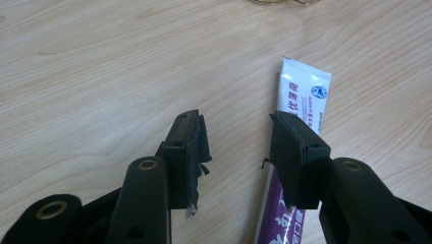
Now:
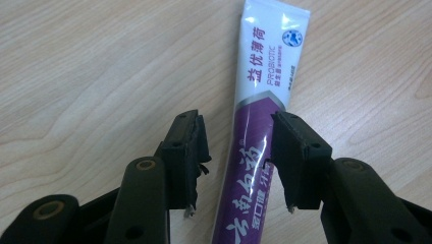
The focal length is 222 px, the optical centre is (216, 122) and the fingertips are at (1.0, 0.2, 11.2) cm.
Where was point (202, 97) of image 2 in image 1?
[245, 132]
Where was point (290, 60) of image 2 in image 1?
[319, 108]
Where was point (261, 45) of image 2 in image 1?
[295, 95]
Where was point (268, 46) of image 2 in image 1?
[301, 96]
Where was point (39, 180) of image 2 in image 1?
[100, 191]
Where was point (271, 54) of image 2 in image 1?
[304, 102]
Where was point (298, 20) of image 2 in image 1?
[322, 80]
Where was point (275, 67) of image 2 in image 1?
[307, 112]
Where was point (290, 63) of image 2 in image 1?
[319, 110]
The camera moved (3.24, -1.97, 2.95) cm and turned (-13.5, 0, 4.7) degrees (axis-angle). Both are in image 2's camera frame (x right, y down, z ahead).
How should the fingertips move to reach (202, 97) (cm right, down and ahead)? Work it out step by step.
Same point in image 1: (245, 132)
Lens distortion: small
Corrected for the turn = (245, 132) rotated by (13.5, 0, -4.7) degrees = (244, 77)
Parallax in x = 244 - 202 = 42 px
Pixels from centre = 244 - 216 = 28 px
Depth = (focal length · move right - pixels from centre · move ahead) / parallax = (222 · 3.24 - 28 · 2.95) / 42 = (719.28 - 82.6) / 42 = 636.68 / 42 = 15.2 cm
Right of the camera = (x - centre x) · depth / focal length = (202 - 216) · 15.2 / 222 = -1.0 cm
Down from the camera = (y - centre y) · depth / focal length = (97 - 122) · 15.2 / 222 = -1.7 cm
From the fingertips = (right, down, depth) - fingertips = (-1.0, -1.7, 15.2) - (1.0, 0.2, 11.2) = (-2.0, -1.9, 4.0) cm
Would the fingertips close on that exact spot? no
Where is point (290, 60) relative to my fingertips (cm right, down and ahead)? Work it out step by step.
Same point in image 1: (319, 108)
Lens distortion: small
Corrected for the turn = (319, 108) rotated by (13.5, 0, -4.7) degrees = (320, 45)
Parallax in x = 320 - 290 = 30 px
Pixels from centre = 320 - 216 = 104 px
Depth = (focal length · move right - pixels from centre · move ahead) / parallax = (222 · 3.24 - 104 · 2.95) / 30 = (719.28 - 306.8) / 30 = 412.48 / 30 = 13.7 cm
Right of the camera = (x - centre x) · depth / focal length = (290 - 216) · 13.7 / 222 = 4.6 cm
Down from the camera = (y - centre y) · depth / focal length = (60 - 122) · 13.7 / 222 = -3.8 cm
From the fingertips = (right, down, depth) - fingertips = (4.6, -3.8, 13.7) - (1.0, 0.2, 11.2) = (3.6, -4.0, 2.5) cm
Would the fingertips close on that exact spot? no
